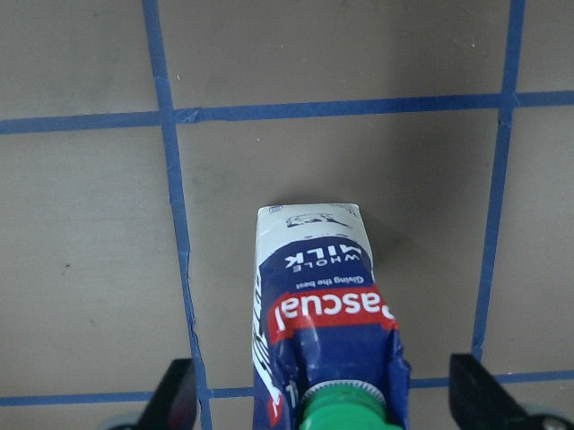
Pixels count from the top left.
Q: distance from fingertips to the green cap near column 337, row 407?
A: 2.5 cm
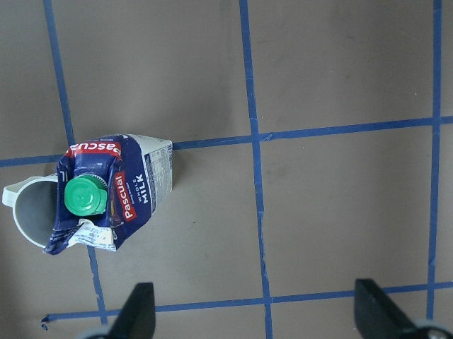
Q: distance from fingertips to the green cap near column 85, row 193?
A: 15.5 cm
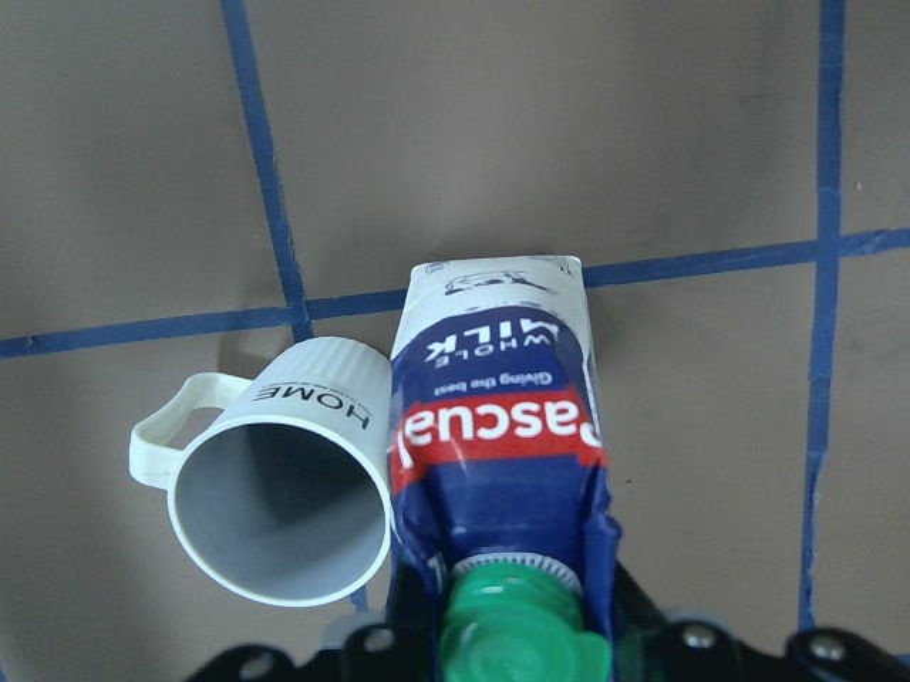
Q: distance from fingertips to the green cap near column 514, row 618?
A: 3.6 cm
